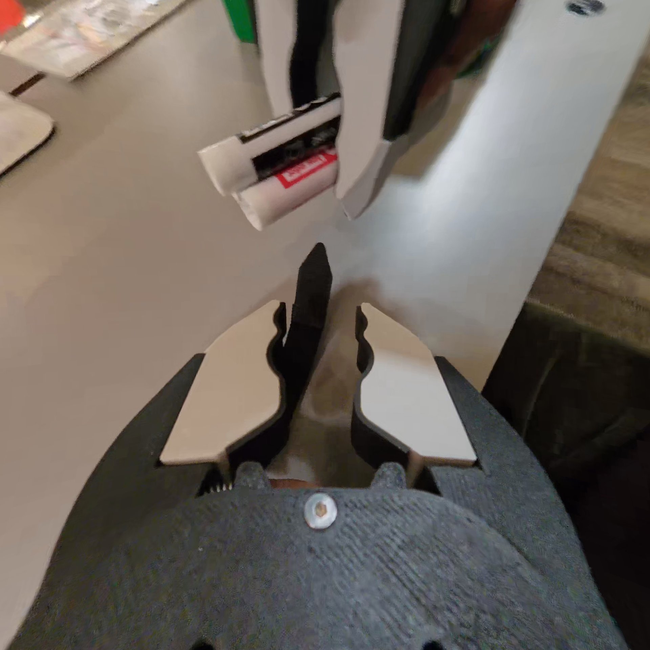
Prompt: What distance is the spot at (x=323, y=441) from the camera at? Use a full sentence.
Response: Measured from the camera, the spot at (x=323, y=441) is 15.6 centimetres away.

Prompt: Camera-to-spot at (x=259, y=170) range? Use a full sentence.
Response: Looking through the camera, the spot at (x=259, y=170) is about 11.4 centimetres away.

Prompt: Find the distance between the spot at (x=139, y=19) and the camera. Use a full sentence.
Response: The spot at (x=139, y=19) lies at roughly 36.8 centimetres from the camera.

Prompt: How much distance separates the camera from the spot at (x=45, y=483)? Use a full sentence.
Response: The z-distance from the camera to the spot at (x=45, y=483) is 16.1 centimetres.

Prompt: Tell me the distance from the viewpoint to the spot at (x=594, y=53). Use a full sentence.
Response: The estimated depth of the spot at (x=594, y=53) from the camera is 25.4 centimetres.

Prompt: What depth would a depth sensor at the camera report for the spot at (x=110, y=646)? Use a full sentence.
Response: The distance from the camera to the spot at (x=110, y=646) is 3.6 centimetres.

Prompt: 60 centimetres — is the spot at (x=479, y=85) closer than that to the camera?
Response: Yes.

